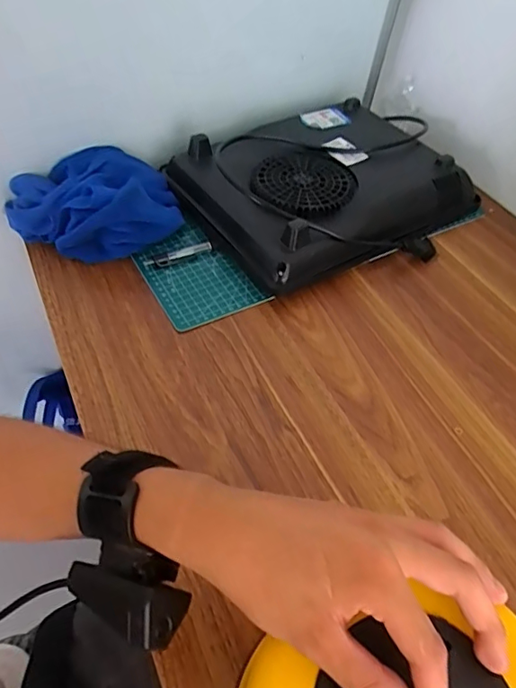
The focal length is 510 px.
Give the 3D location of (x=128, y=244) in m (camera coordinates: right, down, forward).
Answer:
(-0.153, -0.117, 0.606)

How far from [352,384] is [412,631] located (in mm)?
294

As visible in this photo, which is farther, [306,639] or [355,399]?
[355,399]

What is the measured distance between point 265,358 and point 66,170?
1.184 ft

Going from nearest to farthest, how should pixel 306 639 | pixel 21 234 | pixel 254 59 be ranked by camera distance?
pixel 306 639 < pixel 21 234 < pixel 254 59

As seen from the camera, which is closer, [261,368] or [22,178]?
[261,368]

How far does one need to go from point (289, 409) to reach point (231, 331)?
114 mm

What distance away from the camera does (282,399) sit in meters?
0.490

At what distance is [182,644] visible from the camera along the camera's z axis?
1.162ft

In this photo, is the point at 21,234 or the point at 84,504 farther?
the point at 21,234

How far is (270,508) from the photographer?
0.254 m

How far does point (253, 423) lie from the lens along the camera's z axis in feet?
1.550

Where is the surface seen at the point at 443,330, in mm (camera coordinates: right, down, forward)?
(200, -15, 553)

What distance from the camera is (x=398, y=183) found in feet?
2.056

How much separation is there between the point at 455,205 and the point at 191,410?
1.473ft

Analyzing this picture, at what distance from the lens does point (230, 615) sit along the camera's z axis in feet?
1.217

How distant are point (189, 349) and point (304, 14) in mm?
524

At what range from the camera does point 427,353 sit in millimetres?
531

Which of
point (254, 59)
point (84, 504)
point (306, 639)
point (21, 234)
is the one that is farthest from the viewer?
point (254, 59)

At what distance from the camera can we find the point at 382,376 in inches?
20.14

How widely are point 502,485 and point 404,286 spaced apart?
0.819 feet

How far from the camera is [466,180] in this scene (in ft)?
2.220

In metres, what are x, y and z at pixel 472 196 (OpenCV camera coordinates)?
(0.288, -0.198, 0.689)
